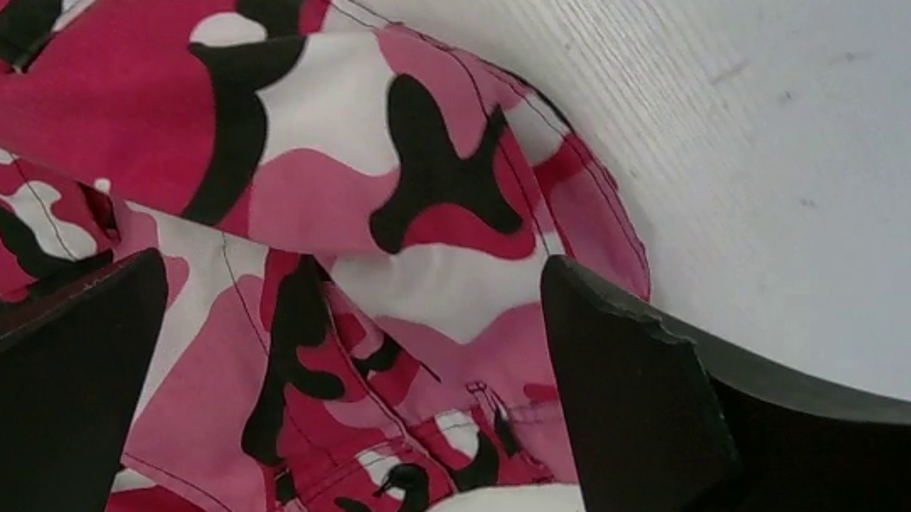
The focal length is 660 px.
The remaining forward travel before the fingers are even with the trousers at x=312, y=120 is 0.095 meters.
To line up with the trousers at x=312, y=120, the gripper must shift left.
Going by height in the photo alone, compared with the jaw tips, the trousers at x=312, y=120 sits higher.
